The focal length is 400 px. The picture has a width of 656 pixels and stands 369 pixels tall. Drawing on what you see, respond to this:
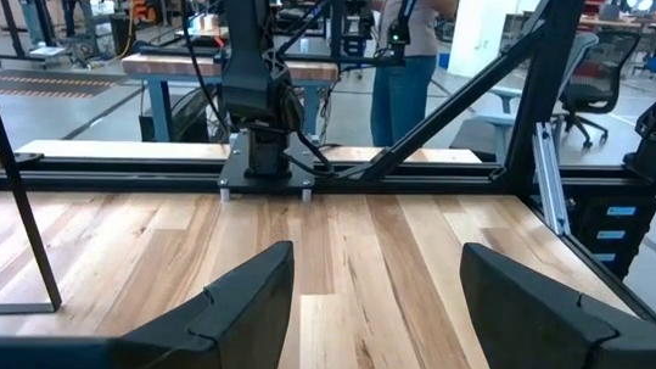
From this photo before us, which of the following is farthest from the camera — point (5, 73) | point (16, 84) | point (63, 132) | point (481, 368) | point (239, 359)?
point (5, 73)

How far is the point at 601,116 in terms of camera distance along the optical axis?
11.609 ft

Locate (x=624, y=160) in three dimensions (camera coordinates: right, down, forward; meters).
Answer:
(0.492, -0.041, 0.622)

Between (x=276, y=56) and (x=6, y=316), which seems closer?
(x=6, y=316)

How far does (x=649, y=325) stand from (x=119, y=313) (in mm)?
368

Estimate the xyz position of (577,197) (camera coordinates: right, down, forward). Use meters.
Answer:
(0.372, 0.020, 0.565)

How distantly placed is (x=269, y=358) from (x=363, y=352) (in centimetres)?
24.8

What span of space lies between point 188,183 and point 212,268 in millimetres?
174

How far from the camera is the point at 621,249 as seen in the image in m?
0.598

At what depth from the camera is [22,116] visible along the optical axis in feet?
9.933

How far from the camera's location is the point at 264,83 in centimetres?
46.5

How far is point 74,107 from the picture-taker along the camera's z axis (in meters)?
3.262

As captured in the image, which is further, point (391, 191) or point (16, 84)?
point (16, 84)

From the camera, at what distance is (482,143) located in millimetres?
1754

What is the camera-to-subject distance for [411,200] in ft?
1.773

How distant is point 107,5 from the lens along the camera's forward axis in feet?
15.828

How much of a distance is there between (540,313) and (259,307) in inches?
2.04

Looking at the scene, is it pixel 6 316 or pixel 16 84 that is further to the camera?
pixel 16 84

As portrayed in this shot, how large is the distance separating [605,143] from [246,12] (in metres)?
3.602

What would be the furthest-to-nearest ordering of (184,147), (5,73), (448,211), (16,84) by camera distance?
1. (5,73)
2. (16,84)
3. (184,147)
4. (448,211)

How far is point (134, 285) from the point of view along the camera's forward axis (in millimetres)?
369

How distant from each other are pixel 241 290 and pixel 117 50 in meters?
5.687

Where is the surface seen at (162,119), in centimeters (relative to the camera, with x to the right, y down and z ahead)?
(-62.1, -24.2, 152.1)
